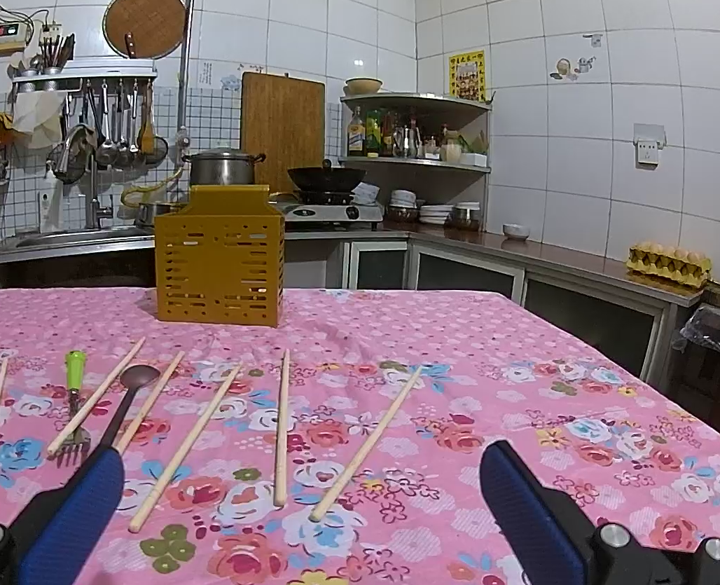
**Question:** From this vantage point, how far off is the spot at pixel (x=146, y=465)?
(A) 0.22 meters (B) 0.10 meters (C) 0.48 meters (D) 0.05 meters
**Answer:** A

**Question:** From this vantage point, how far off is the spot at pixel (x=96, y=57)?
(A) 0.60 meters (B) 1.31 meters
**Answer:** B

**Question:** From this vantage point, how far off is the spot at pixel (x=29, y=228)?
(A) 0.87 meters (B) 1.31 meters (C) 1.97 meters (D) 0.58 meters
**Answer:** B

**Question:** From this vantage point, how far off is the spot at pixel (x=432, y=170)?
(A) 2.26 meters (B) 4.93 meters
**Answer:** A

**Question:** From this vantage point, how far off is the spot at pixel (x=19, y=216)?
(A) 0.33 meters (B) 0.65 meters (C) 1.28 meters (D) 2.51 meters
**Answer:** C

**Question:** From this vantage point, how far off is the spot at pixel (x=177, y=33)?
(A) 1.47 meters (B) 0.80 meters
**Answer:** A

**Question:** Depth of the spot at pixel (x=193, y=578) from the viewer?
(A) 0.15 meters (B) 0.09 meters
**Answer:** A

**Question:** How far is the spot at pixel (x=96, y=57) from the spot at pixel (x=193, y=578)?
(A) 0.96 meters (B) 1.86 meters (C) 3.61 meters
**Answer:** B

